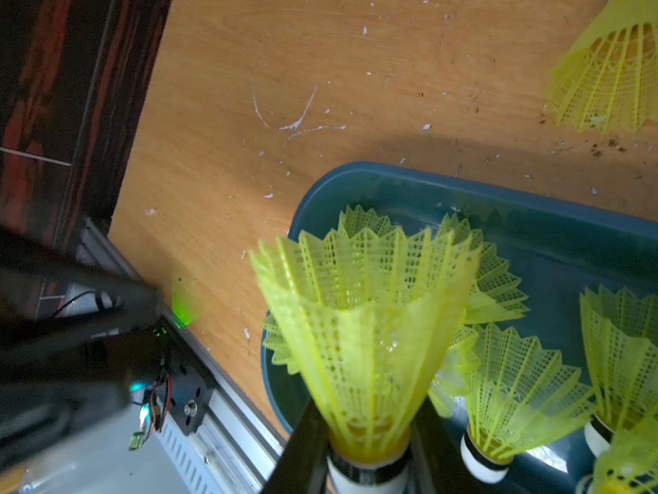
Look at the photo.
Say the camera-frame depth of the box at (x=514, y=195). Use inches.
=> 4.5 inches.
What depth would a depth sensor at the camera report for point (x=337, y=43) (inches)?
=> Estimated at 10.1 inches.
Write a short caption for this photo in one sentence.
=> A robot gripper holds a yellow shuttlecock above a dark teal bin with more shuttlecocks in it.
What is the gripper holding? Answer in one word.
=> Shuttlecock
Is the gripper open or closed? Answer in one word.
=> Closed
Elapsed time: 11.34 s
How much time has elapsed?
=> The elapsed time is 11.34 s.
